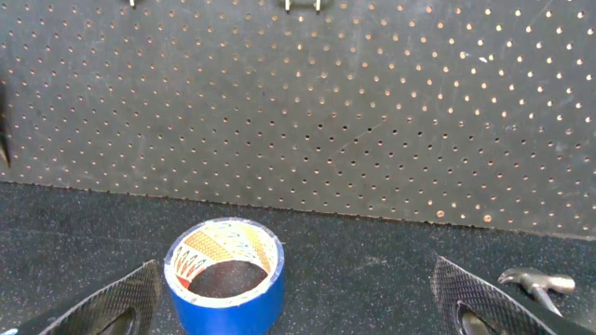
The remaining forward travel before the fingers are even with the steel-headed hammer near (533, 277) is 120 mm.
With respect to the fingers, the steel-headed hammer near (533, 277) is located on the right.
